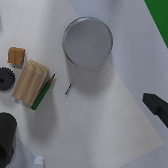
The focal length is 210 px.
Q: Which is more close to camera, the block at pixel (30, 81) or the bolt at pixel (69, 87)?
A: block
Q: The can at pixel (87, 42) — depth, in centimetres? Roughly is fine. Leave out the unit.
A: 34
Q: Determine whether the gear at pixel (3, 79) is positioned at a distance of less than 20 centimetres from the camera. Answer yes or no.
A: no
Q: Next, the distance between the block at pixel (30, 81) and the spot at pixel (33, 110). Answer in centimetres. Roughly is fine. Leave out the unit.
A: 9
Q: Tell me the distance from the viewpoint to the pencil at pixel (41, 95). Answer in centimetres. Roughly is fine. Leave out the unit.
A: 40
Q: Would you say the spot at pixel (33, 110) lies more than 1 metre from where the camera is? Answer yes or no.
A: no
